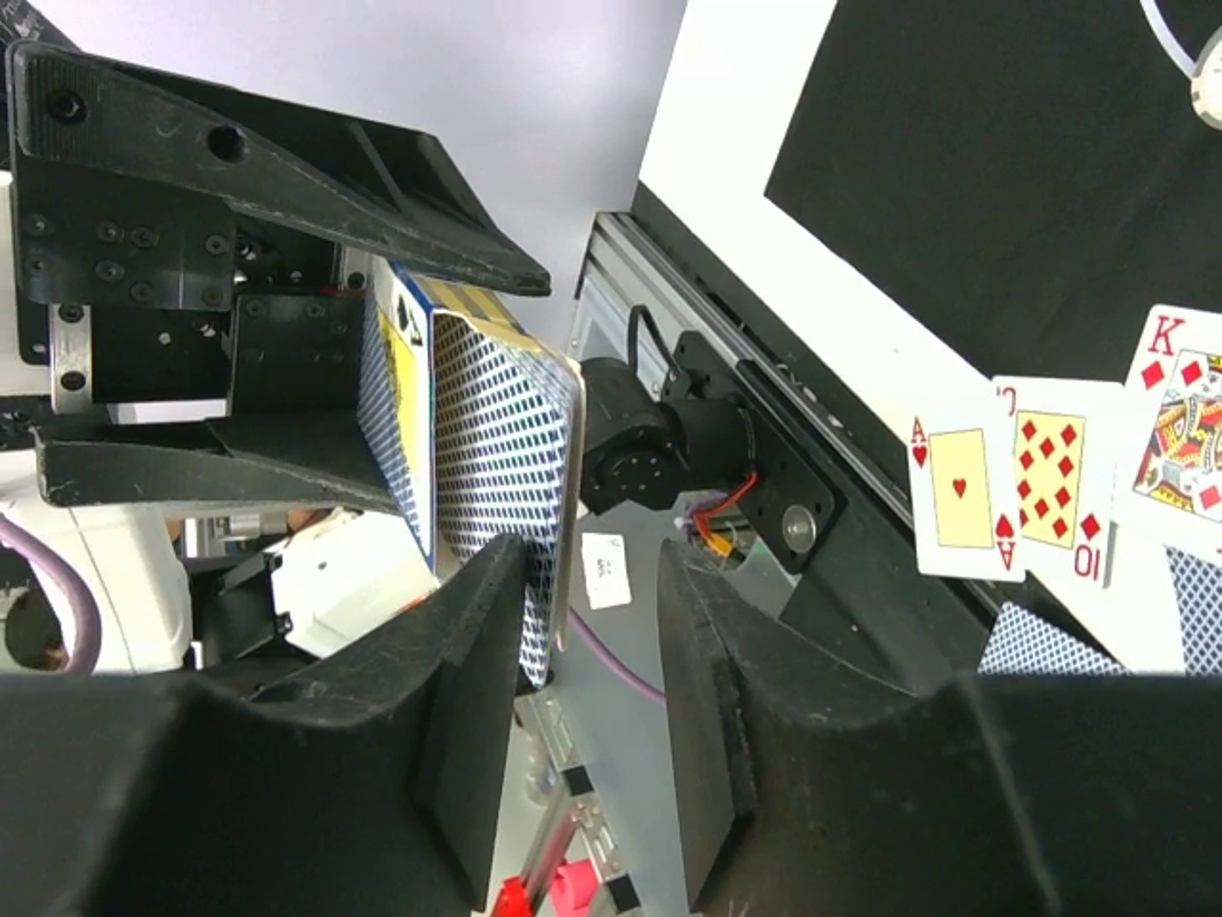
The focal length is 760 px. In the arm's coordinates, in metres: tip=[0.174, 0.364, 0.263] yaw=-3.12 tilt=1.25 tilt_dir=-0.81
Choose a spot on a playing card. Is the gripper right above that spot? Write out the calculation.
Playing card: at (1169, 478)
Where the gripper would land: (592, 550)
Offset right in the image: about -0.027 m (measured parallel to the ground, though from here the point appears right of the landing spot)
Offset up in the image: about -0.001 m
Image right, in the arm's axes = (cos(yaw), sin(yaw)) = (cos(-3.12), sin(-3.12)) = (-1.000, -0.022)
Image up, in the arm's axes = (-sin(yaw), cos(yaw)) = (0.022, -1.000)
Move = offset right * image right + offset up * image up = -0.027 * (-1.000, -0.022) + (-0.001) * (0.022, -1.000) = (0.027, 0.002) m
New position = tip + move = (0.174, 0.364) + (0.027, 0.002) = (0.201, 0.366) m
Length of the move = sqrt(0.027^2 + 0.002^2) = 0.027 m
Lined up (within 0.02 m)? 0.027 >= 0.02, so no
